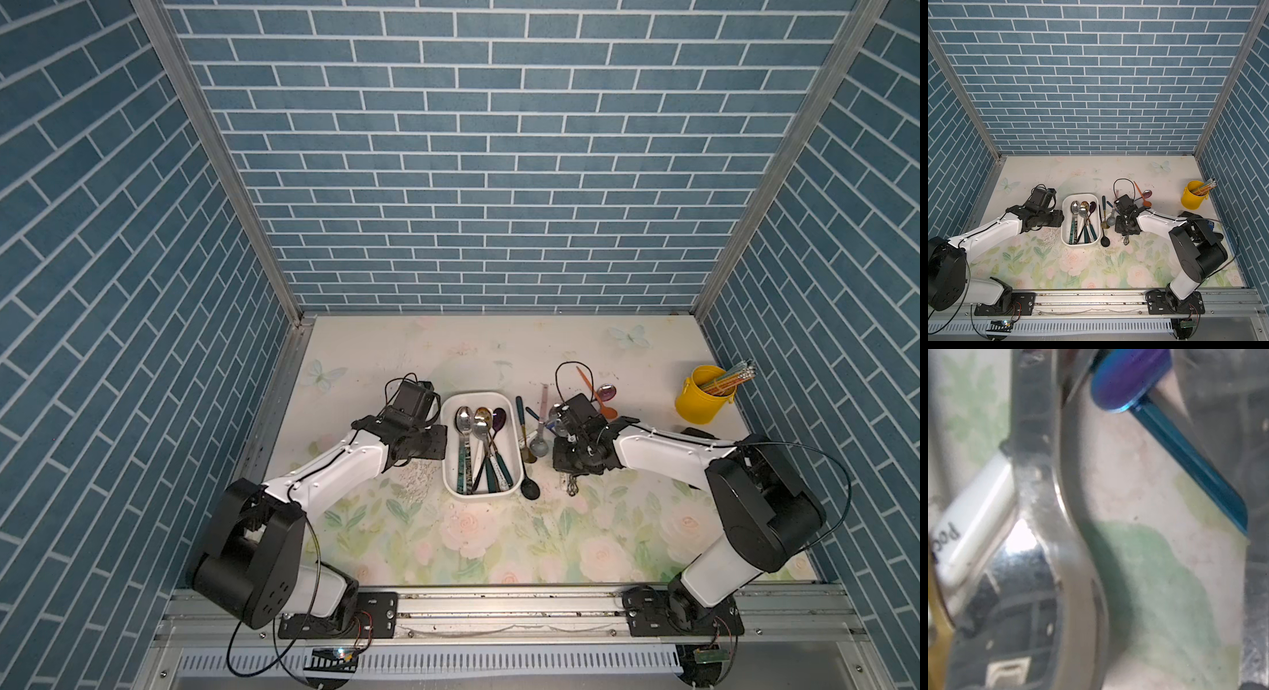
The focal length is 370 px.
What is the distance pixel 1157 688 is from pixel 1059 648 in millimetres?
32

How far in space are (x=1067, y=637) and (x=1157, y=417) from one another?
49mm

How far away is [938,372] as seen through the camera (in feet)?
0.400

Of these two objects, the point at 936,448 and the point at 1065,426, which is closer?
the point at 1065,426

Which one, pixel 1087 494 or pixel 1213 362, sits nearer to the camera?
pixel 1213 362

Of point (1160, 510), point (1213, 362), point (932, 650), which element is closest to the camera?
point (1213, 362)

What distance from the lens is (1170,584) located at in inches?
3.66

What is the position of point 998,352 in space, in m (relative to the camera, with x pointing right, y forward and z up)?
(-0.022, 0.111, 0.038)

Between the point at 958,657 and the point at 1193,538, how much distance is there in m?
0.057

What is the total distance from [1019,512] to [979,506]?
18 mm

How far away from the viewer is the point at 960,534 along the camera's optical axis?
0.373ft

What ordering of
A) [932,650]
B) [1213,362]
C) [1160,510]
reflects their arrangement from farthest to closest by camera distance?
[932,650] → [1160,510] → [1213,362]

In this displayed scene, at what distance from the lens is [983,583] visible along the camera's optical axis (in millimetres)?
98

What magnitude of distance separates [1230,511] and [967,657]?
6.5 centimetres

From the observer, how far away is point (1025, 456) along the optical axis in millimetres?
97

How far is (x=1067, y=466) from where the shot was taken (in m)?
0.105

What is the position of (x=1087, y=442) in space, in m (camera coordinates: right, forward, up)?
(-0.001, 0.101, 0.018)

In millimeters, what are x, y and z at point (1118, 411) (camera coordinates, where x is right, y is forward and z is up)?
(5, 90, 23)

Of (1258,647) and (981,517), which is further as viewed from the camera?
(981,517)

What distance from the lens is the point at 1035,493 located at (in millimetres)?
96

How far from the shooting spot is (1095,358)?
0.096 metres

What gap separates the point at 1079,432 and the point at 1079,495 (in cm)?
1.5

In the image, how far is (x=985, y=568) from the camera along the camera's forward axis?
10.0 centimetres
